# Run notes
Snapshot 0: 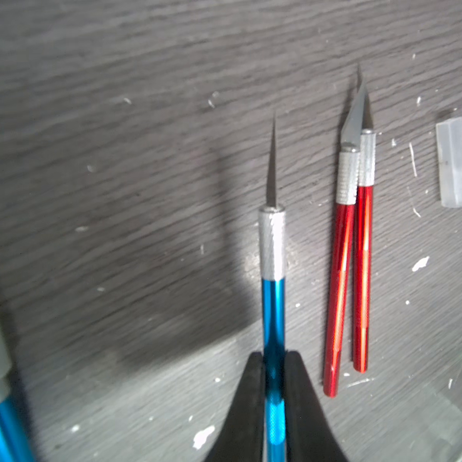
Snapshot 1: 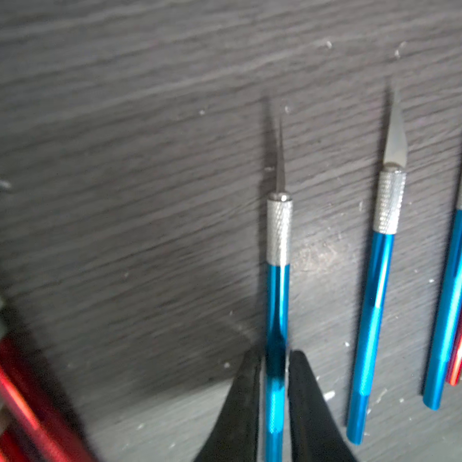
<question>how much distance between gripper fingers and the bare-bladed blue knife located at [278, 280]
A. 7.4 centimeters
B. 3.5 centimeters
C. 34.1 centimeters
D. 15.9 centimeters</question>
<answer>B</answer>
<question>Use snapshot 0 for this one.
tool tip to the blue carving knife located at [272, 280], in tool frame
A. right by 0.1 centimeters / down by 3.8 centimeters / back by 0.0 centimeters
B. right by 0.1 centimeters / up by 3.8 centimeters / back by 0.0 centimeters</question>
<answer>B</answer>
